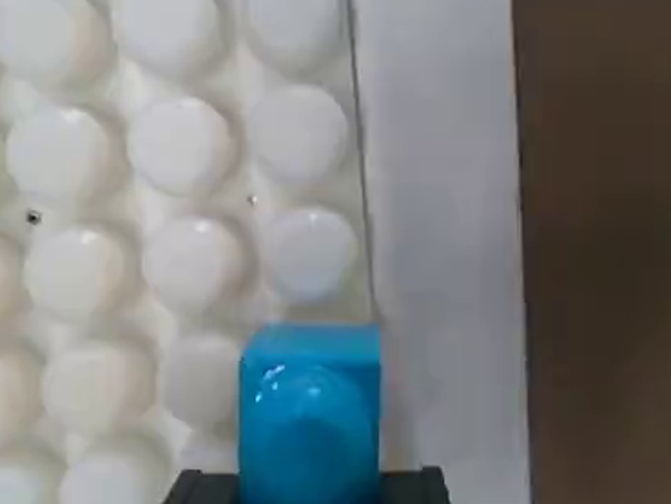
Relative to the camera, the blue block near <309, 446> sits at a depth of 125 mm.
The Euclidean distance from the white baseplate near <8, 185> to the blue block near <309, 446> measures 121 mm.
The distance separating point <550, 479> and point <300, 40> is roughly 155 mm.
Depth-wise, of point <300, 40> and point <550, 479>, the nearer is point <300, 40>.
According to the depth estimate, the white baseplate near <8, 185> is 193 mm from the camera.
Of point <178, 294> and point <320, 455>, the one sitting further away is point <178, 294>.
